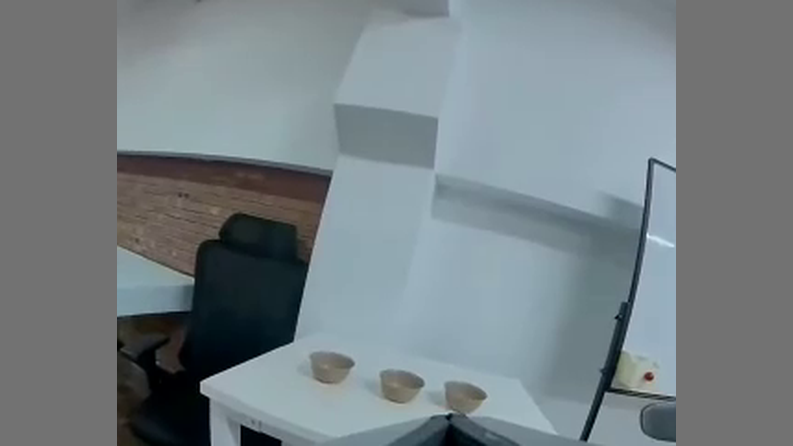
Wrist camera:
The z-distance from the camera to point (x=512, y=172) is 104.0 cm.
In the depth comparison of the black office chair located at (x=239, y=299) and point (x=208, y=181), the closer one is the black office chair located at (x=239, y=299).
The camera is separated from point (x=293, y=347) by 76.8 cm.
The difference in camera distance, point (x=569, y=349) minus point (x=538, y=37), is -17.8 cm.
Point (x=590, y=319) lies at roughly 98.3 cm from the camera.
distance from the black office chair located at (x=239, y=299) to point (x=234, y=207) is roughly 58.1 cm
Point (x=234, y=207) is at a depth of 145.2 cm.
